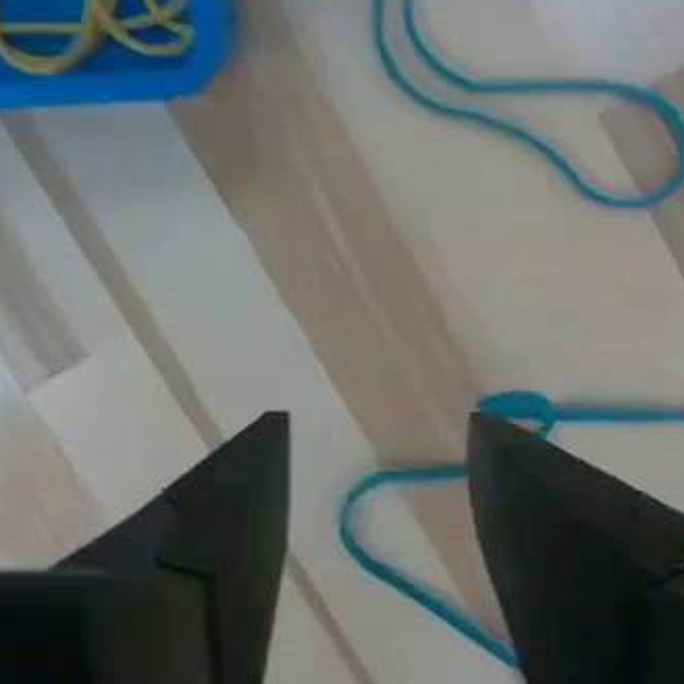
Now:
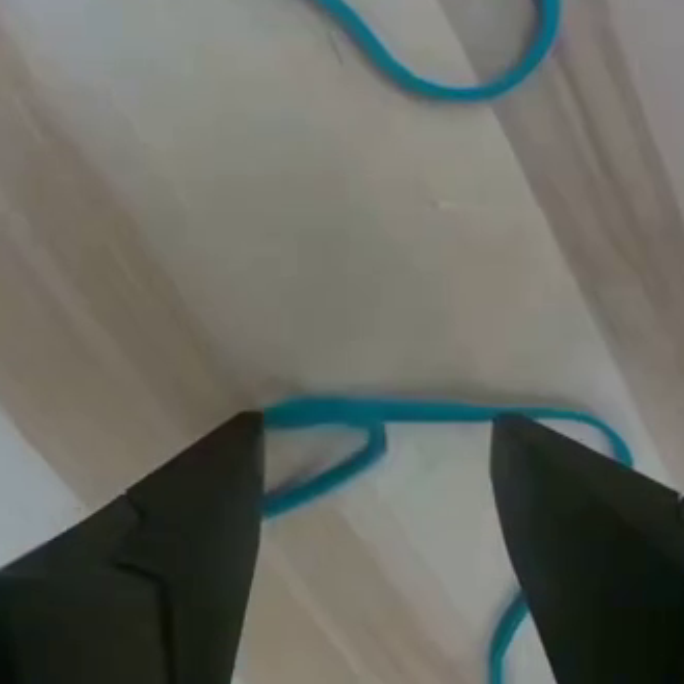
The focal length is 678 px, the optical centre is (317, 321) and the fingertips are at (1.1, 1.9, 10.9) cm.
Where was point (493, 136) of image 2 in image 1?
[649, 229]
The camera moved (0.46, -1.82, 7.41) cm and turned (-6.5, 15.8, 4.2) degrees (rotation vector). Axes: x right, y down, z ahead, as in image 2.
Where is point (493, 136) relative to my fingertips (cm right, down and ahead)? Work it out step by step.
In image 1: (649, 229)
Lens distortion: small
Corrected for the turn = (649, 229) rotated by (6.5, -15.8, -4.2) degrees = (435, 144)
Parallax in x = 435 - 493 = -58 px
Pixels from centre = 435 - 317 = 118 px
Depth = (focal length · move right - pixels from centre · move ahead) / parallax = (678 · 0.46 - 118 · 7.41) / (-58) = (311.88 - 874.38) / (-58) = -562.5 / (-58) = 9.7 cm
Right of the camera = (x - centre x) · depth / focal length = (493 - 317) · 9.7 / 678 = 2.5 cm
Down from the camera = (y - centre y) · depth / focal length = (136 - 321) · 9.7 / 678 = -2.6 cm
From the fingertips = (right, down, depth) - fingertips = (2.5, -2.6, 9.7) - (1.1, 1.9, 10.9) = (1.4, -4.5, -1.2) cm
Between the fingers? no
